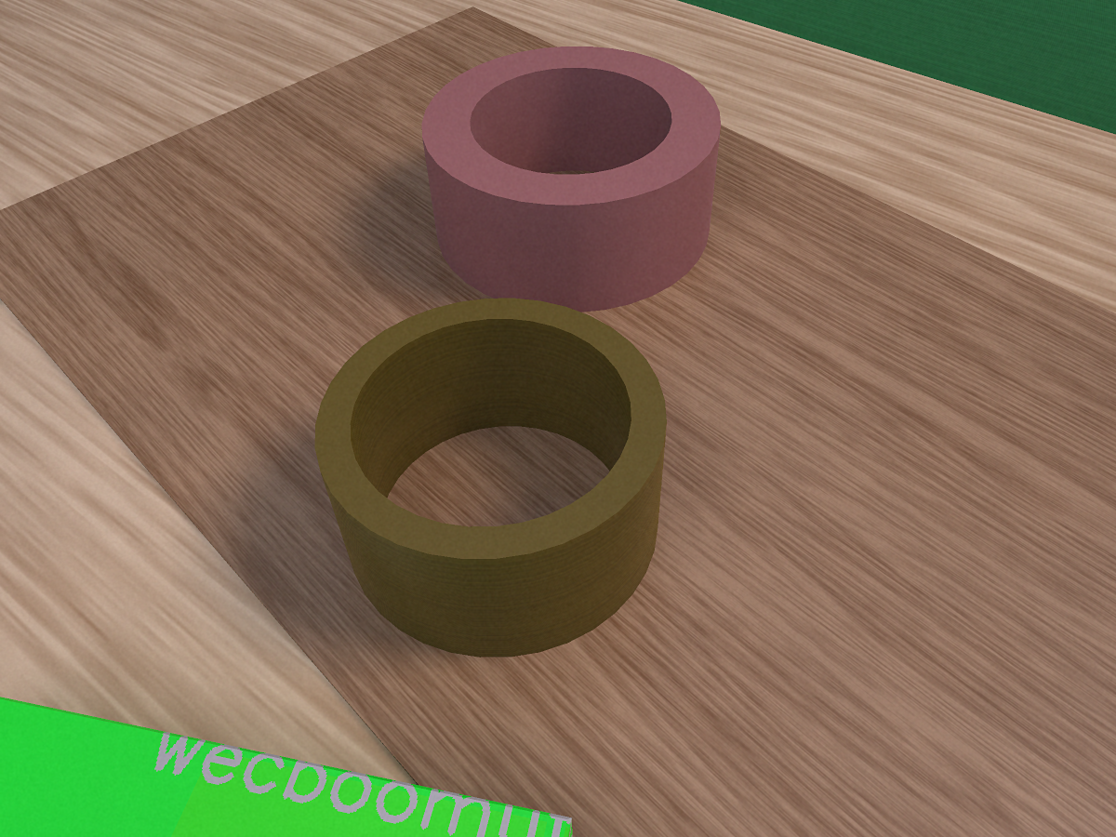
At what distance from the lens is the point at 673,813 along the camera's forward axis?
23.3 centimetres

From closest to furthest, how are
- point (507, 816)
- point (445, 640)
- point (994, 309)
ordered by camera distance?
point (507, 816), point (445, 640), point (994, 309)

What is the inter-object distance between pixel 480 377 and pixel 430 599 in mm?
82

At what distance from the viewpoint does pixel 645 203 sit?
0.329 m

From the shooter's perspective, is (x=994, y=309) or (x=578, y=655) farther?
(x=994, y=309)

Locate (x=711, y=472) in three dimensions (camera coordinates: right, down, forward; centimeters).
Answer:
(4.9, 1.7, 30.4)

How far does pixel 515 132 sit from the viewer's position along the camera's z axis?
0.398 m

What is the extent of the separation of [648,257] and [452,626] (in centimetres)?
16.0

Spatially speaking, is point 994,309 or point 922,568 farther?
point 994,309

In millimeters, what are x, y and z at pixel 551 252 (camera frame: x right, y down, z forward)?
(-2, -59, 337)

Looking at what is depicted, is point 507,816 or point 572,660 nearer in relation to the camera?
point 507,816

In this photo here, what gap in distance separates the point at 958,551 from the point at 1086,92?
22.36 inches

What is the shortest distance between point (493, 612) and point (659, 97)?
22.2 centimetres

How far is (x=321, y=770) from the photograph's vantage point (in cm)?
21.2

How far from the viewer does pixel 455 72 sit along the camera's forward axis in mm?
483

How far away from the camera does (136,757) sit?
0.215 meters

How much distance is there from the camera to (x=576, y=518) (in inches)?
9.22

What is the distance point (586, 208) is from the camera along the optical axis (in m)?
0.323

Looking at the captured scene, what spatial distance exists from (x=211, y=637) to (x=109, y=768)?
0.059 m

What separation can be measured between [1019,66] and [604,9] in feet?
1.227

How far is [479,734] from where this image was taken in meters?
0.248

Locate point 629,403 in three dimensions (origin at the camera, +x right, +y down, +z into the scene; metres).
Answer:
(0.020, -0.004, 0.262)

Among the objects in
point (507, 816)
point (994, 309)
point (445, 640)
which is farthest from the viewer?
point (994, 309)
